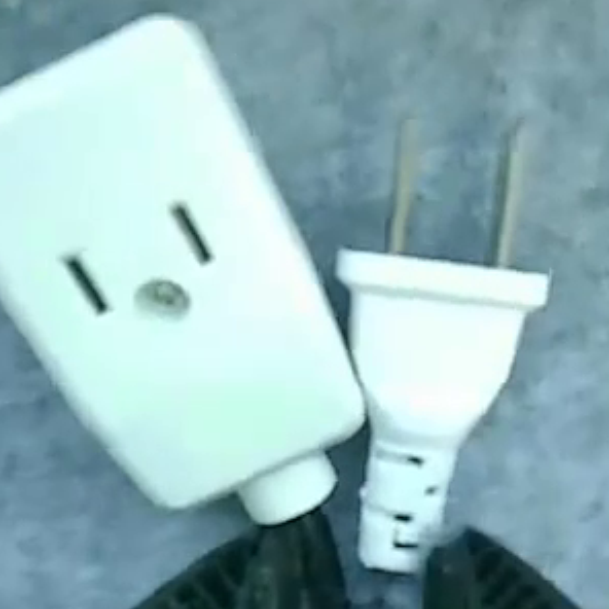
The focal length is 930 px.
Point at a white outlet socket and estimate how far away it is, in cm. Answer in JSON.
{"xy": [136, 260], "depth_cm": 9.9}
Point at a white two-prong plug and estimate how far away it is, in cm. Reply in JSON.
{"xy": [439, 344], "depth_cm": 10.5}
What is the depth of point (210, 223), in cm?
9.8
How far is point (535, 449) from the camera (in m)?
0.119
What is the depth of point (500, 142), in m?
0.115
